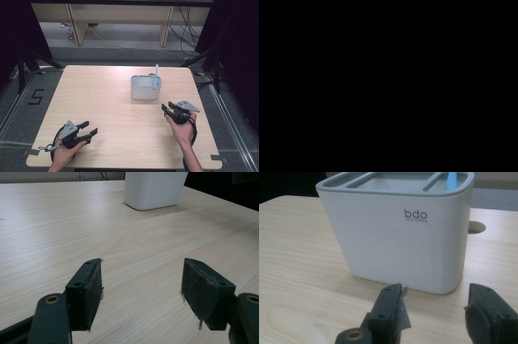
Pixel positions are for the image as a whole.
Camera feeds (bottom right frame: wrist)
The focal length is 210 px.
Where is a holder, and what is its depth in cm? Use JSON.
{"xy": [400, 233], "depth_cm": 19.4}
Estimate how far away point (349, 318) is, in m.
0.22
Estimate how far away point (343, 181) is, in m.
0.24
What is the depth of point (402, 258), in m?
0.22
